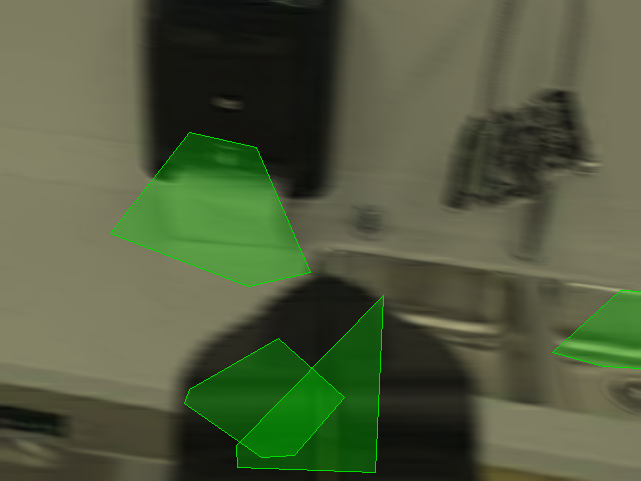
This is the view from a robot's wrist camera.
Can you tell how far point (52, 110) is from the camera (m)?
1.40 metres
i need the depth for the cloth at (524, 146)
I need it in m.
1.12 metres
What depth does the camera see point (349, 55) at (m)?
1.26 metres
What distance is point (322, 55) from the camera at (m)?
1.12 metres
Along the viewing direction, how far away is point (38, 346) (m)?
0.94 metres
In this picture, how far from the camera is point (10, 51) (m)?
1.37 metres
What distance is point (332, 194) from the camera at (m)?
1.35 metres
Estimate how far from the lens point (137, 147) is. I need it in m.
1.40 metres
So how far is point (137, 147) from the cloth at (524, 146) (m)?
0.71 metres
